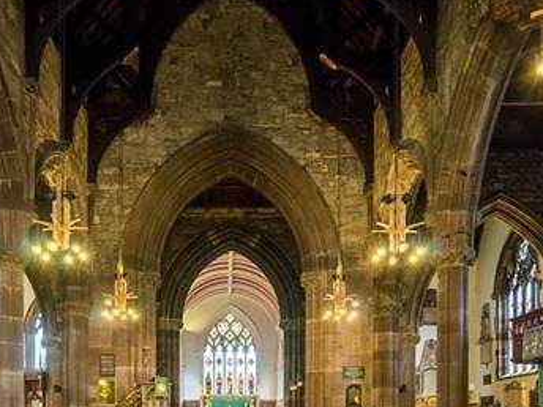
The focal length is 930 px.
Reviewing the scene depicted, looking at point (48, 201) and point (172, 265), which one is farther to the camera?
point (172, 265)

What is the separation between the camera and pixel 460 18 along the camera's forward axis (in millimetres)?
16577

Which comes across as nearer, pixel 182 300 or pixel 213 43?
pixel 213 43

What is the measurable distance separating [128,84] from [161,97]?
98 cm

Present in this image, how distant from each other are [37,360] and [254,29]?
19.2 m

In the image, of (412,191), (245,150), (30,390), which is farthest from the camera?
(30,390)

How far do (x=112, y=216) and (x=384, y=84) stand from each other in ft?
28.0

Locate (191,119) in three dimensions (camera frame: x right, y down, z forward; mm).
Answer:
(-2243, -2360, 26086)

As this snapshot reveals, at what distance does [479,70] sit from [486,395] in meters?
20.0

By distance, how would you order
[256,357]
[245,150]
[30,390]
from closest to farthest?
[245,150] < [30,390] < [256,357]

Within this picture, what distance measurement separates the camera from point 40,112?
19.2m

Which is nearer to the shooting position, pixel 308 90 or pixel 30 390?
pixel 308 90

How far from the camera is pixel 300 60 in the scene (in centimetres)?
2633

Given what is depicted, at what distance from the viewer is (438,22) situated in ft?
61.0

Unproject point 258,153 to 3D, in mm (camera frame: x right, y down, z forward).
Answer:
(-388, -1399, 26352)

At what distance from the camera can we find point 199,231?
3367 centimetres

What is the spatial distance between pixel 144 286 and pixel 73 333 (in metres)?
2.57

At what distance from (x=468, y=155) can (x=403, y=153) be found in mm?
2701

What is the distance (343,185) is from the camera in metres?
26.2

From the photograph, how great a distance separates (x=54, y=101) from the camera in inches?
819

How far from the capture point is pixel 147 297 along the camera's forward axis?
26239 millimetres

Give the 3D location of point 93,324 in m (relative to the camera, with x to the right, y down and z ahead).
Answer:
(-4.92, 3.34, 25.33)

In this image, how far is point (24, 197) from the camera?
17.5 m
